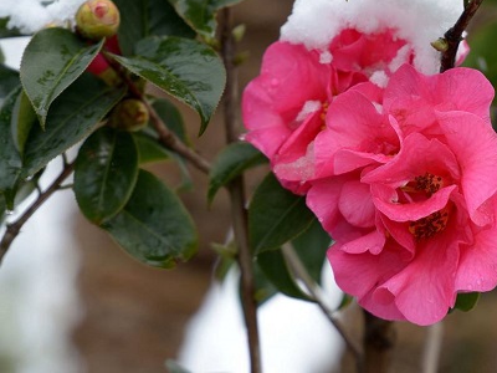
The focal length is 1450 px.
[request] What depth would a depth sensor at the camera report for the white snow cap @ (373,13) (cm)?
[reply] 56.1 cm
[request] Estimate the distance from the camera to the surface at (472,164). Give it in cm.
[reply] 50.6 cm
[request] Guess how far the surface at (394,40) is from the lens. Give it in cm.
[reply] 55.7 cm
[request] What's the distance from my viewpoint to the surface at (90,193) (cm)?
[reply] 59.0 cm
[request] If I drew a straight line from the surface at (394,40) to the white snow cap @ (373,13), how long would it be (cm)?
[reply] 1.4 cm
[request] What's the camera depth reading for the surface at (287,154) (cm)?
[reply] 55.2 cm
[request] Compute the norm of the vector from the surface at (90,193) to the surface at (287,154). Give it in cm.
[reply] 9.2 cm
